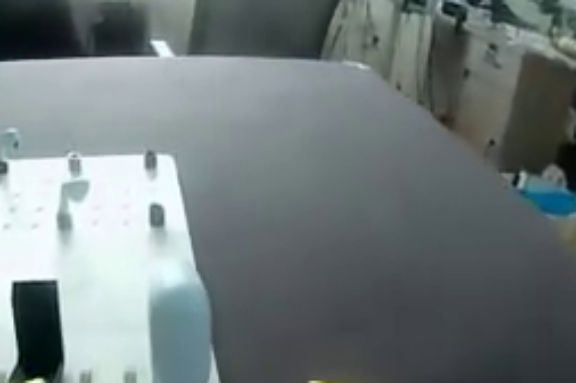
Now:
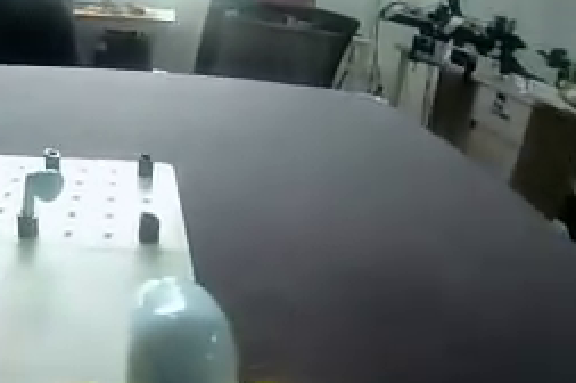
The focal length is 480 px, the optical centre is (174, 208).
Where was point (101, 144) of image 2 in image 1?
[112, 138]
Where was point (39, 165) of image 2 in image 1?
[65, 167]
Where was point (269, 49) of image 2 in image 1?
[263, 8]
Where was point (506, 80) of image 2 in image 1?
[497, 30]
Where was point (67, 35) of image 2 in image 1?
[65, 13]
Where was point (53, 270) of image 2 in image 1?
[88, 252]
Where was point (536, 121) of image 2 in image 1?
[527, 71]
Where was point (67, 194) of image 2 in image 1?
[92, 193]
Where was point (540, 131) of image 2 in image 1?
[533, 79]
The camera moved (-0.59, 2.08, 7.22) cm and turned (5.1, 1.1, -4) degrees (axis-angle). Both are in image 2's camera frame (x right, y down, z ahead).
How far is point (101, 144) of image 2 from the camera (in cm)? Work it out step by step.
In image 1: (112, 138)
Lens distortion: small
With the camera's turn undone = (112, 138) rotated by (-5.1, -1.1, 4) degrees = (107, 177)
Shift in y = 177 - 144 = 33 px
Pixels from centre = 177 - 208 = -31 px
Depth = (focal length · move down - pixels from centre · move ahead) / shift = (480 · 2.08 - (-31) · 7.22) / 33 = (998.4 - (-223.82)) / 33 = 1222.22 / 33 = 37.0 cm
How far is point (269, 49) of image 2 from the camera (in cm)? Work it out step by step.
In image 1: (263, 8)
Lens distortion: too large to triangulate
Depth ≈ 132.6 cm
